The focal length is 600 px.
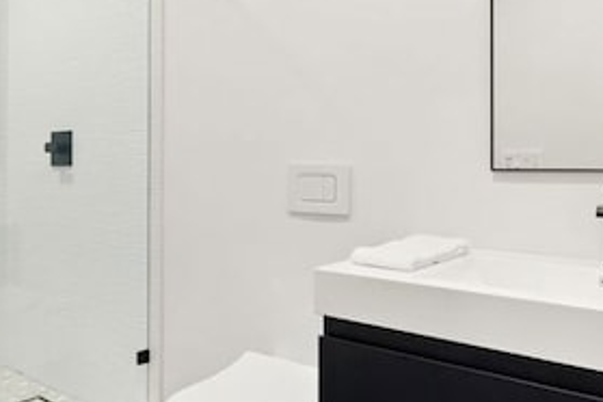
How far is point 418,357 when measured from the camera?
119 cm

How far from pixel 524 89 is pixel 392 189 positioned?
434mm

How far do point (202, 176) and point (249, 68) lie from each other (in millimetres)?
431

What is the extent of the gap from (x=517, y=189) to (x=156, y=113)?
137 cm

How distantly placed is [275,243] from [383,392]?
0.78 metres

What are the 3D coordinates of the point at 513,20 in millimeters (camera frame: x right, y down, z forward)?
(522, -451, 1470)

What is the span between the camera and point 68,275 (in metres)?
2.36

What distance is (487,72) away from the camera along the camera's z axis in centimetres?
151

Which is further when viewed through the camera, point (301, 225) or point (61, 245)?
point (61, 245)

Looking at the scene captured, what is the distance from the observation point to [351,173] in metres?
1.75

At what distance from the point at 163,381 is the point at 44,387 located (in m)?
0.48

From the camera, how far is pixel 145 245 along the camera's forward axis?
232cm

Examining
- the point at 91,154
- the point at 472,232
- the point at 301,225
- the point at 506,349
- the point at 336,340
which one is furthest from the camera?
the point at 91,154

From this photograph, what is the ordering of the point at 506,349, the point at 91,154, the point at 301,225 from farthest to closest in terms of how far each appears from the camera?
1. the point at 91,154
2. the point at 301,225
3. the point at 506,349

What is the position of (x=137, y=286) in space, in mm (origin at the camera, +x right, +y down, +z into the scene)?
(-647, 328, 2330)

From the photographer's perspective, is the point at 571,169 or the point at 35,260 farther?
the point at 35,260

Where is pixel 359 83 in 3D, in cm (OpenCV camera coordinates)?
(17, -35, 172)

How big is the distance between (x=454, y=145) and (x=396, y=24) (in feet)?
1.24

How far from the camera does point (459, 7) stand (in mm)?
1541

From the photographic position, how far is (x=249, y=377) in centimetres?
172

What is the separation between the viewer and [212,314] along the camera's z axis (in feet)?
6.95

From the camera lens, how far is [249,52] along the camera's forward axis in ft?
6.44
